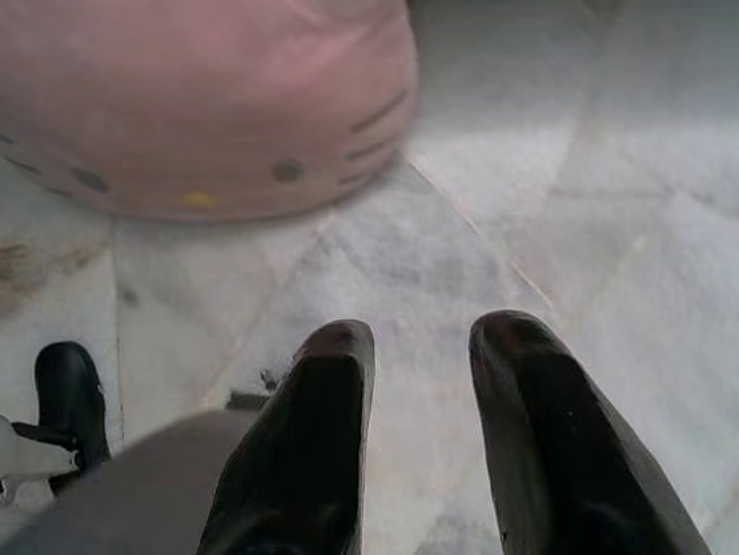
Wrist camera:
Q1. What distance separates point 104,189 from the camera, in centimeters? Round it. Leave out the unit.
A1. 54

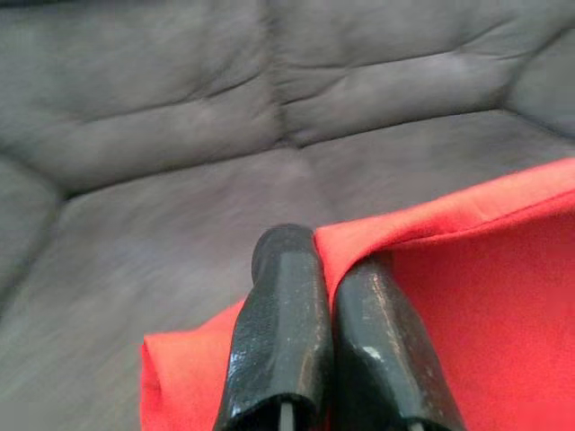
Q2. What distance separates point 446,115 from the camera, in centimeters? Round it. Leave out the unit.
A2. 82

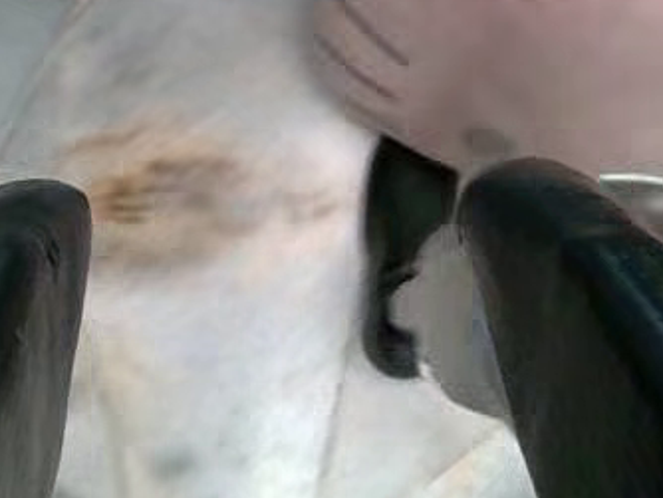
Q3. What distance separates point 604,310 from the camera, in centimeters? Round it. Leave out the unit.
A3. 7

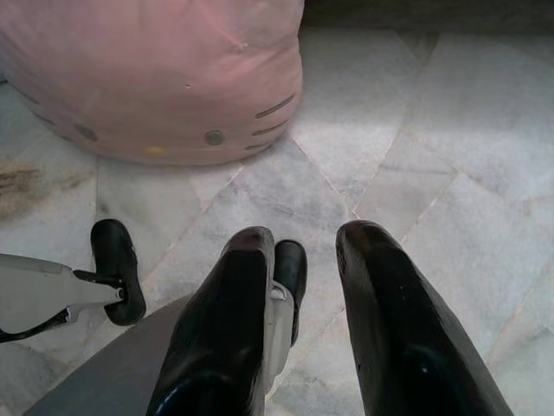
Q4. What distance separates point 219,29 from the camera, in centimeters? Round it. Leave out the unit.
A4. 39

